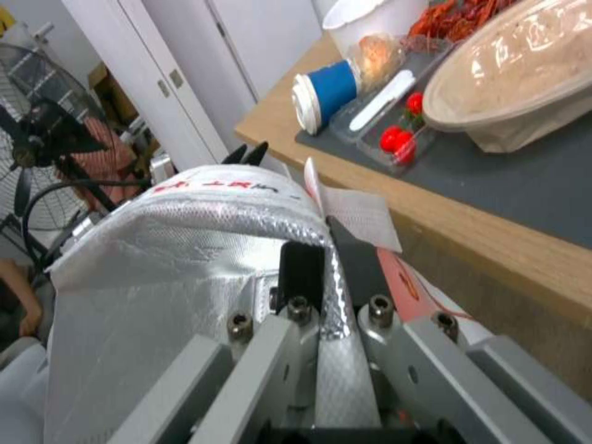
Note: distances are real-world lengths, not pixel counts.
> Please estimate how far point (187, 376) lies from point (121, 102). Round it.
about 403 centimetres
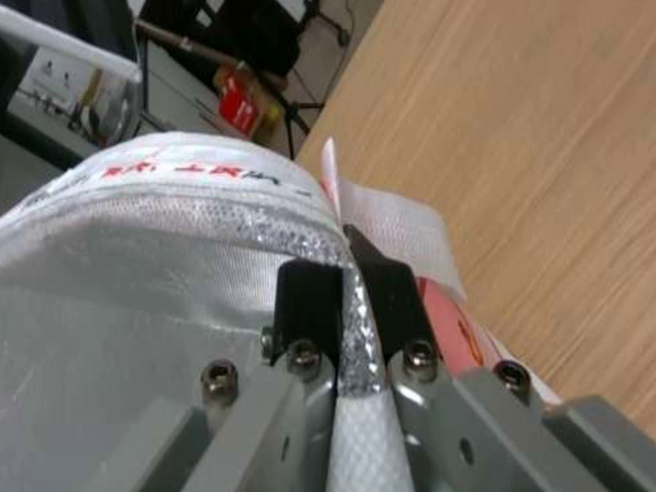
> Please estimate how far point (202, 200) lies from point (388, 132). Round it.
about 41 centimetres
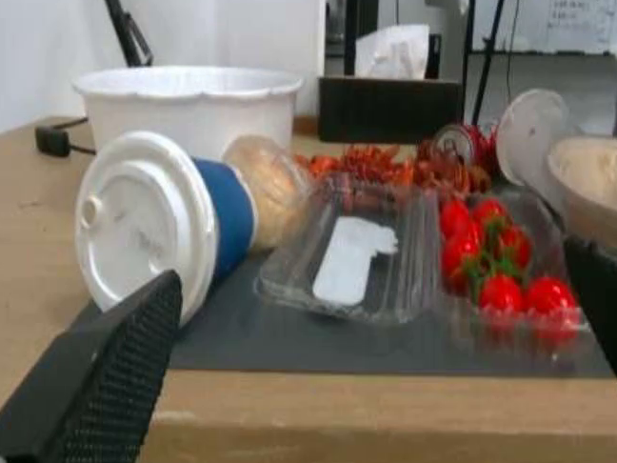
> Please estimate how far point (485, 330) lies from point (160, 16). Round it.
about 72 centimetres
